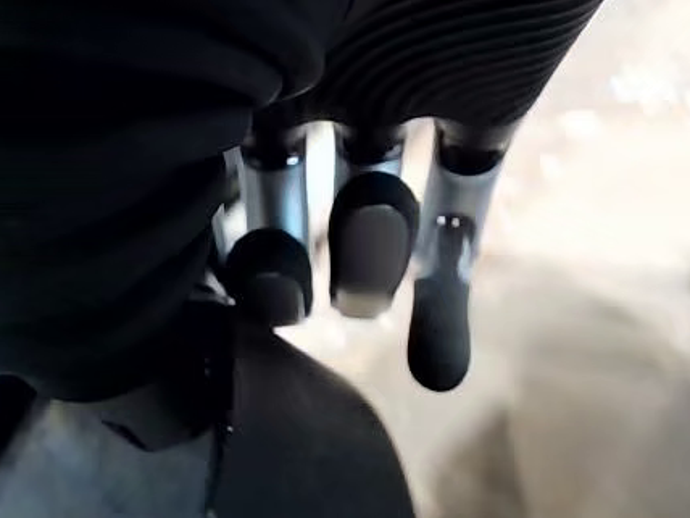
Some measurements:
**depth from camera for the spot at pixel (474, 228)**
12.6 cm.

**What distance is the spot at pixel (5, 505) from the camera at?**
11.5 cm.

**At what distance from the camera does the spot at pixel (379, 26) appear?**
7.1 cm.

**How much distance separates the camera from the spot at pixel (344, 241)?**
11.0 cm.

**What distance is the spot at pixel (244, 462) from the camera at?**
5.9 cm.

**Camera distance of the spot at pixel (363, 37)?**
7.3 cm.

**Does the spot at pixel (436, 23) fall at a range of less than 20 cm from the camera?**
Yes.

